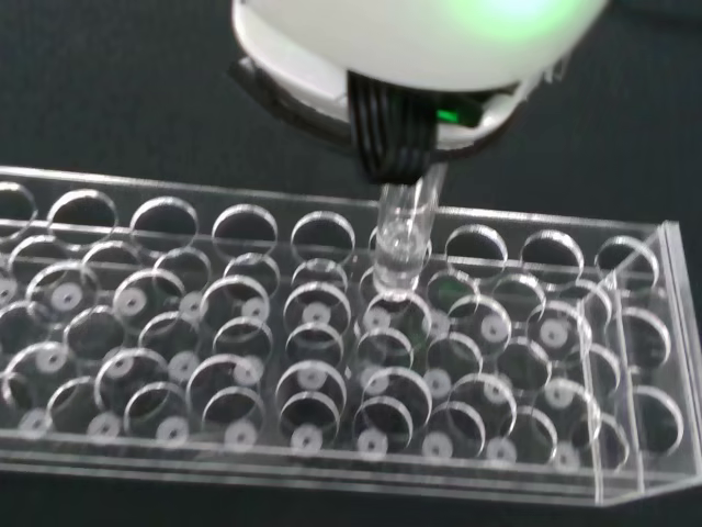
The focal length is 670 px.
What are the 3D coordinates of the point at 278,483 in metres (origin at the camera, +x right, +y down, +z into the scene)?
(-0.028, 0.080, 0.245)

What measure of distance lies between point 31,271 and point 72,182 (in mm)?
43

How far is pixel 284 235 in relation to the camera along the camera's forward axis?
286mm

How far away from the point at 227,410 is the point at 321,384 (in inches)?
1.44

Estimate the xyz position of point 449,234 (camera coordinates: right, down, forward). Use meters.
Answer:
(0.042, -0.013, 0.294)

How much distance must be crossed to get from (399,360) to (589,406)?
0.250ft

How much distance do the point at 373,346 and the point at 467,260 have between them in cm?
5.8

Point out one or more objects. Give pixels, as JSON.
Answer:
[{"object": "test tube", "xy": [403, 225]}]

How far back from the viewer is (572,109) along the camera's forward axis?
33.4 centimetres

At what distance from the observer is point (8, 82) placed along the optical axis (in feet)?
1.02

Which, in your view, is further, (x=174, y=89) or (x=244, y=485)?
(x=174, y=89)

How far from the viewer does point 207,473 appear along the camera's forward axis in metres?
0.24

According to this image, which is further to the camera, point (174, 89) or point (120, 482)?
point (174, 89)

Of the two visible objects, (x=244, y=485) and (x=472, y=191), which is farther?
(x=472, y=191)

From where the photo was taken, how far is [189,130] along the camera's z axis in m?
0.31

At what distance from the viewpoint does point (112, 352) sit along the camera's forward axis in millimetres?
258

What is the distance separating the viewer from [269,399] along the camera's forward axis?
0.26 meters

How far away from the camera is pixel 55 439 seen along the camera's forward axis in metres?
0.24
